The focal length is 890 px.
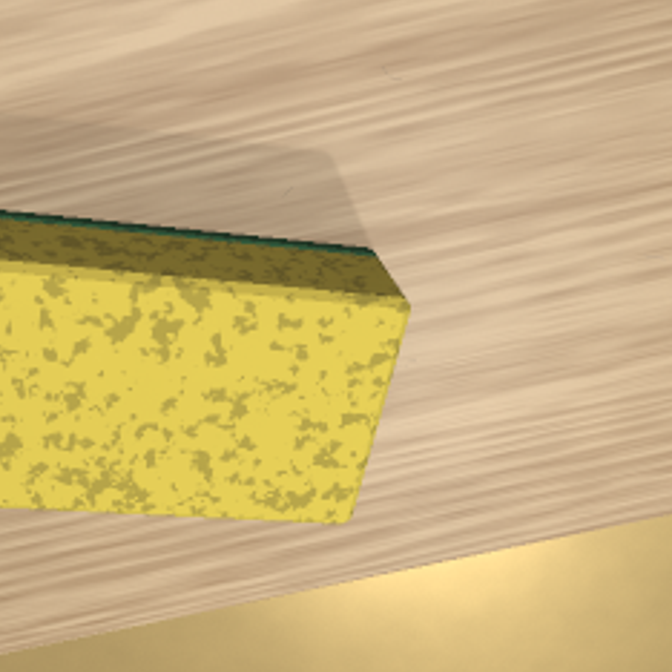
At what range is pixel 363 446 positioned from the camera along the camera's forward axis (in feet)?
0.791

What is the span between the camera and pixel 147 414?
22.3 cm

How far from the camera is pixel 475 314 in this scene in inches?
10.82

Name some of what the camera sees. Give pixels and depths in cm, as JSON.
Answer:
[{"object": "sponge", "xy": [173, 369], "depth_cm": 21.9}]

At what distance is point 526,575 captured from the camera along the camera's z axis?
1.075 ft
